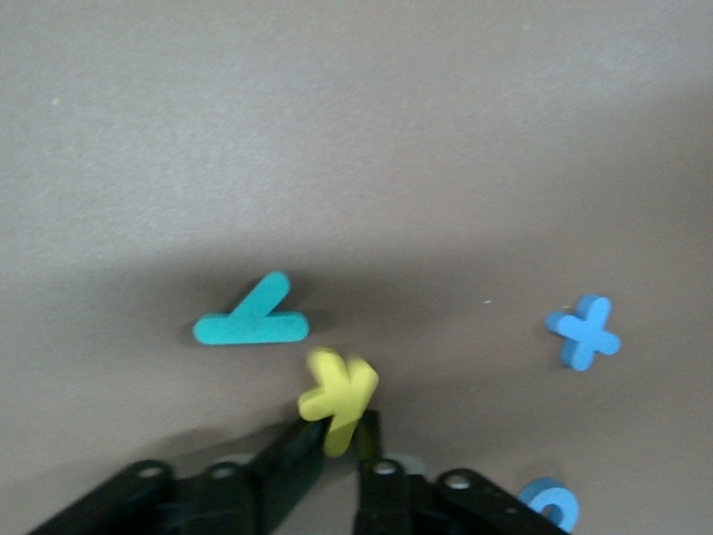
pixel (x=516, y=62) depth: 16 cm
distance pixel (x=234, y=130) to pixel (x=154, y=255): 5 cm
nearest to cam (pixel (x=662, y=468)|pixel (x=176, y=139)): pixel (x=176, y=139)
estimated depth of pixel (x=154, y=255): 13 cm
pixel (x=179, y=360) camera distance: 14 cm
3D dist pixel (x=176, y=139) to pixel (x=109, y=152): 2 cm
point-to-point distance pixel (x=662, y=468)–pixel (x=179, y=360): 21 cm
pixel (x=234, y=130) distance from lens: 14 cm
